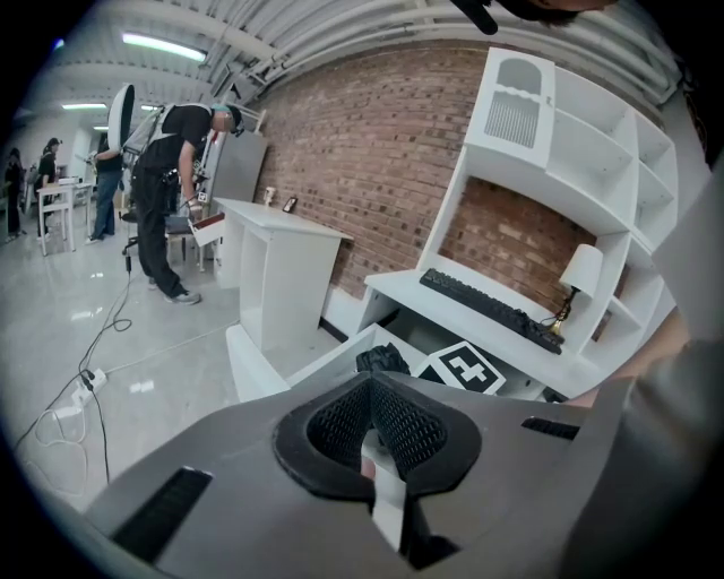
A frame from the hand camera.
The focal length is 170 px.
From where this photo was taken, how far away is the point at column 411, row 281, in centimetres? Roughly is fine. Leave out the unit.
43
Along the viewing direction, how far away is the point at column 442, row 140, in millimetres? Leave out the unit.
742
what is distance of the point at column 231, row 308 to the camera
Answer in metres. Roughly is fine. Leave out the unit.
1.11
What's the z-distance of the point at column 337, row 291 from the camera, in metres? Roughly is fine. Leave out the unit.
1.22
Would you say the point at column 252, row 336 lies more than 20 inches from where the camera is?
Yes.
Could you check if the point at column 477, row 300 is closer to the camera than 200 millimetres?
No.
